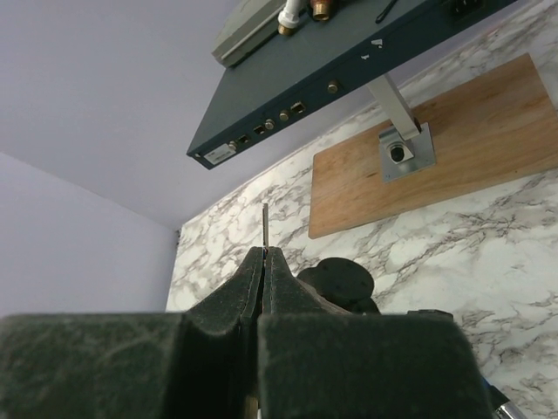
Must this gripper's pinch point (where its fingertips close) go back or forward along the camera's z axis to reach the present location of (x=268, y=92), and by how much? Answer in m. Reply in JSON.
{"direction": "forward", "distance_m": 0.252}

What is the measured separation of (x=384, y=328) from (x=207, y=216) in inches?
41.70

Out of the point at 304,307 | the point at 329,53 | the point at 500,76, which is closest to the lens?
the point at 304,307

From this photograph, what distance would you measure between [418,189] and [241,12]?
1.336 feet

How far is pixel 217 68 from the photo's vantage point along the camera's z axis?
2.359ft

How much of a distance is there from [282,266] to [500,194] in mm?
495

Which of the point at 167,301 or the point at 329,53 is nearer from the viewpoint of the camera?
the point at 329,53

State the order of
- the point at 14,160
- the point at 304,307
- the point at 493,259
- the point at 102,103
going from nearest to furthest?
the point at 304,307, the point at 493,259, the point at 102,103, the point at 14,160

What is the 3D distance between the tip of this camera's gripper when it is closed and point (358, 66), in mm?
260

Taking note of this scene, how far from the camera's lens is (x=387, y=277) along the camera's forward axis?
55.8cm

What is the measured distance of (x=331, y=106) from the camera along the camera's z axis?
31.37 inches

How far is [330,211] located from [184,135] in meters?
0.427

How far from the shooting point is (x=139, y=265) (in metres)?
1.041

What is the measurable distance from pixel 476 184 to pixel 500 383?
0.900 ft

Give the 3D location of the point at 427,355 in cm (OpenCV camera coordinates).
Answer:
(1.4, 1.3, 3.1)

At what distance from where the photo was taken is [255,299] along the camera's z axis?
0.091m

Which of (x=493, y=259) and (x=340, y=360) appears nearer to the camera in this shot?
(x=340, y=360)

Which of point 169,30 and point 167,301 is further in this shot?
point 167,301

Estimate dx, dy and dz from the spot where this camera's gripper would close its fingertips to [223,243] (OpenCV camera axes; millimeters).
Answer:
(-151, 69, 783)

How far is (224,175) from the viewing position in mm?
989

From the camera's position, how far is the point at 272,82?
409 mm

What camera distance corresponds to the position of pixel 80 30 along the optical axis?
0.656 metres

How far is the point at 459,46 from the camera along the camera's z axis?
680 mm

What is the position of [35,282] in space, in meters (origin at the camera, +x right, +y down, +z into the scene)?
(-0.591, 0.170, 0.812)

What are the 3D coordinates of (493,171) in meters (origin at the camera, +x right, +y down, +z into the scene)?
(0.317, -0.060, 0.508)

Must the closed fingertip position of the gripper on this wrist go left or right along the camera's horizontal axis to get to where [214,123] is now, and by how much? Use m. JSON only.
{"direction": "left", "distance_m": 0.087}

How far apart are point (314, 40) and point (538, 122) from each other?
1.178ft
